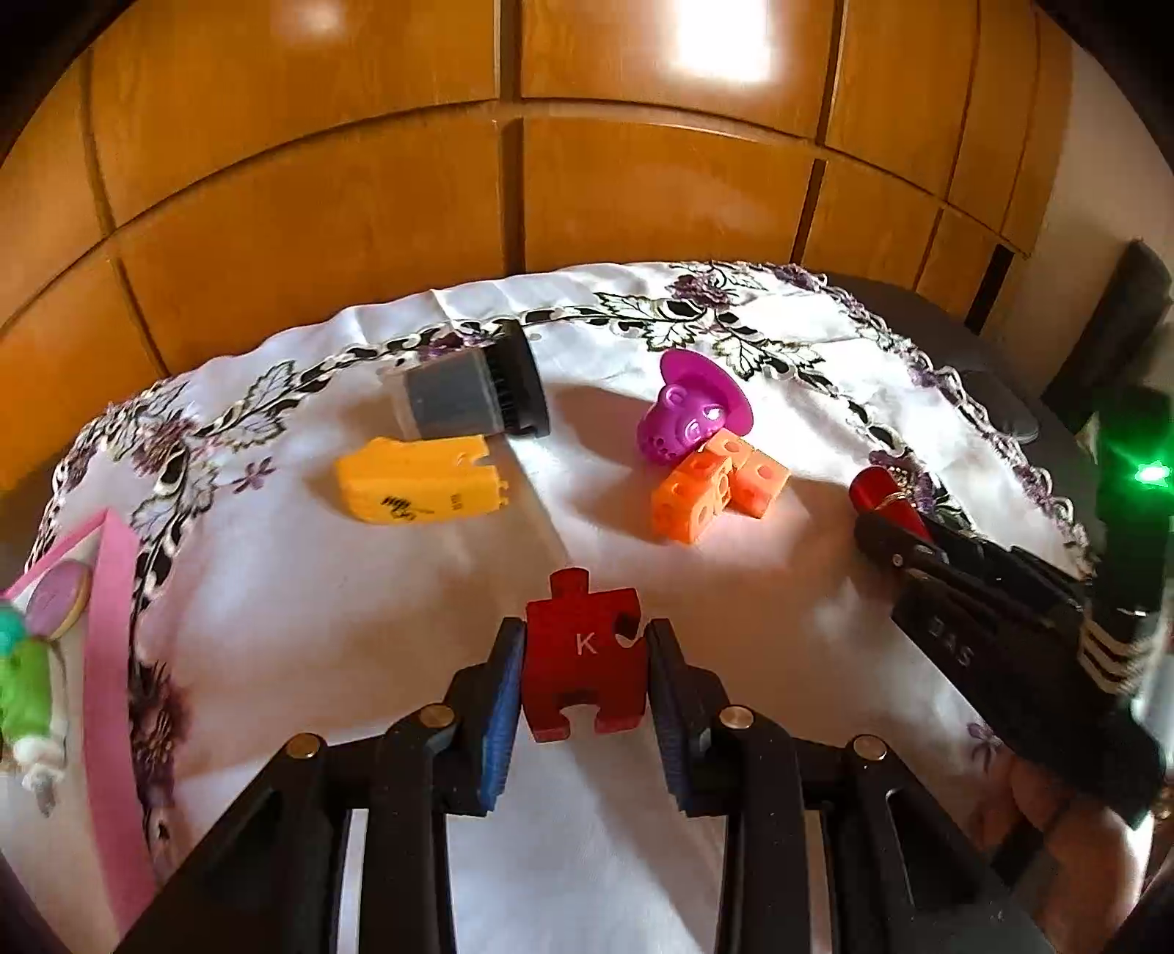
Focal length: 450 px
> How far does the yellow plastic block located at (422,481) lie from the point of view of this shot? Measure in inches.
roughly 6.6 inches
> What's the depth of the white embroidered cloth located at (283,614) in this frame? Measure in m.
roughly 0.146 metres
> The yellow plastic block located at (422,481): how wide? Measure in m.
roughly 0.033 metres
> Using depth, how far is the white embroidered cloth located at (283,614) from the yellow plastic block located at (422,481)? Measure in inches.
roughly 3.1 inches
